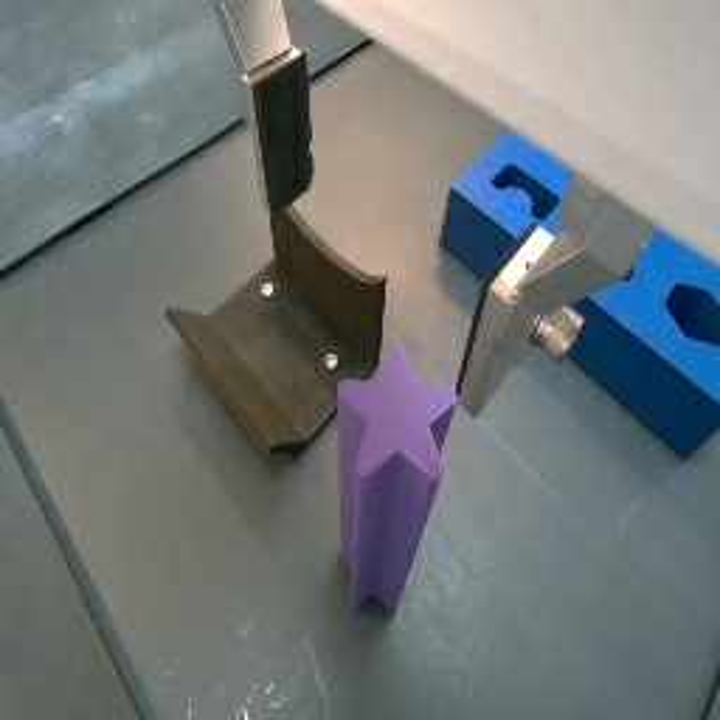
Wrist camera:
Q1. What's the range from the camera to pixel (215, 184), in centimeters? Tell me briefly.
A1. Maybe 43.5 centimetres.

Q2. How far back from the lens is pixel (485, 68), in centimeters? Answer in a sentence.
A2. The camera is 7.6 centimetres from pixel (485, 68).

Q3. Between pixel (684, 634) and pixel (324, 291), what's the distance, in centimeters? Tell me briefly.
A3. Approximately 28.5 centimetres.

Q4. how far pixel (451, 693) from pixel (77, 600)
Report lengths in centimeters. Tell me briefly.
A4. Looks like 21.9 centimetres.

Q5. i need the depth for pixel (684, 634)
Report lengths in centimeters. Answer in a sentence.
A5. I'd estimate 26.1 centimetres.

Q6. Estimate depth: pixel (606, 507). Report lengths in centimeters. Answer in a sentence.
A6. It's 29.5 centimetres away.

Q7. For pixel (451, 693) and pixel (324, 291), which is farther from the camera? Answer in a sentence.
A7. Pixel (324, 291) is further away.

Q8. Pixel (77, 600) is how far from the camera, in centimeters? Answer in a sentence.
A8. That's 25.2 centimetres.

